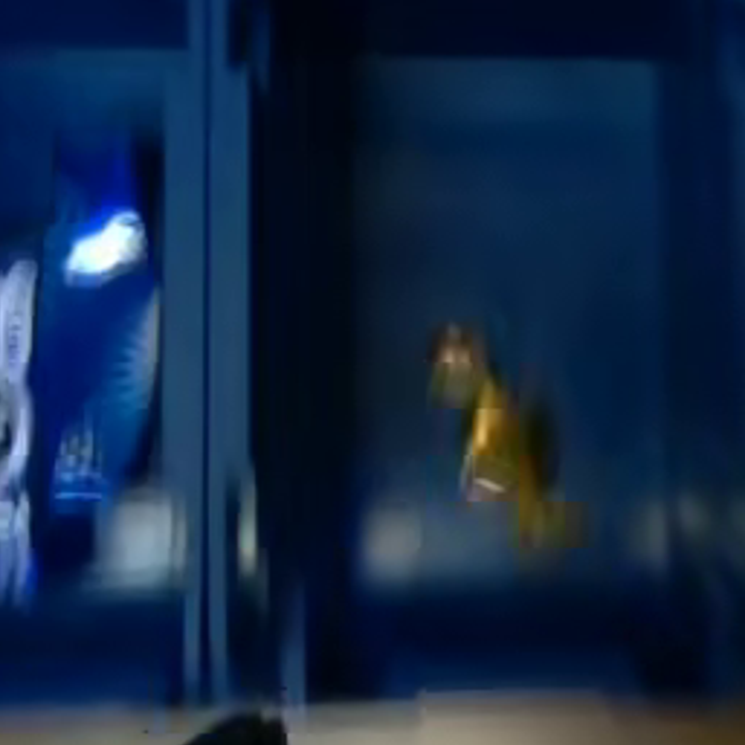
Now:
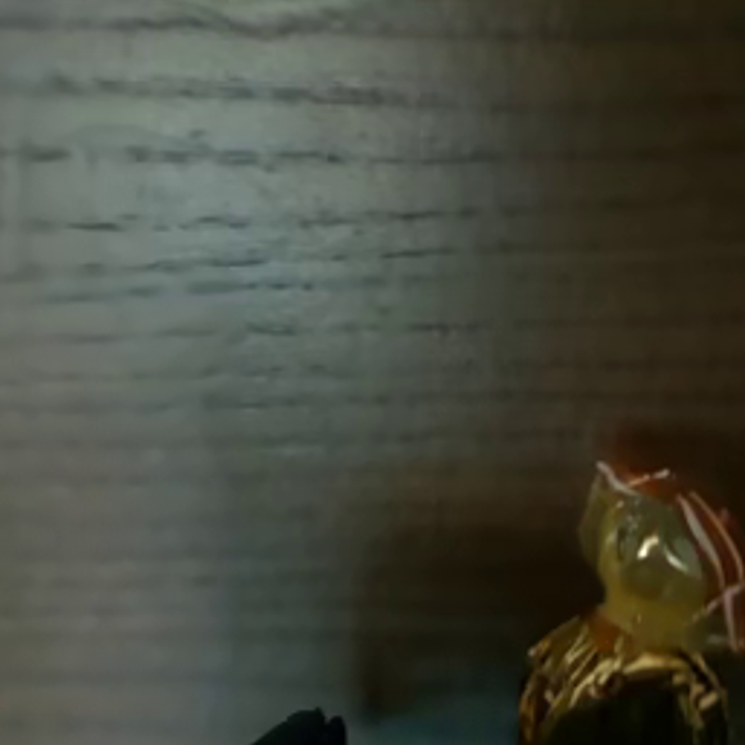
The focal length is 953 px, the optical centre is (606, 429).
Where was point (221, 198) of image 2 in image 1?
out of view
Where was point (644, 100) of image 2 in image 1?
out of view
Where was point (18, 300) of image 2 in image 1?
out of view
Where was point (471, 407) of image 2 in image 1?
out of view
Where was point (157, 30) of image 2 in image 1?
out of view
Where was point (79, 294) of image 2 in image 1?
out of view
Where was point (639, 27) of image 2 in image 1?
out of view
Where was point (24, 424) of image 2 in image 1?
out of view
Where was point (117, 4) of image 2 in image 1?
out of view
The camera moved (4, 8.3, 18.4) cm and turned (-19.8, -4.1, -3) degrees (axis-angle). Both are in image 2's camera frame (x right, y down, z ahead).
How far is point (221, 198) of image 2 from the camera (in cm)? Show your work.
Match in image 1: out of view, so can't triangulate
Depth ≈ 8.9 cm
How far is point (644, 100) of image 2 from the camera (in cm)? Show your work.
Match in image 1: out of view, so can't triangulate
Depth ≈ 8.8 cm
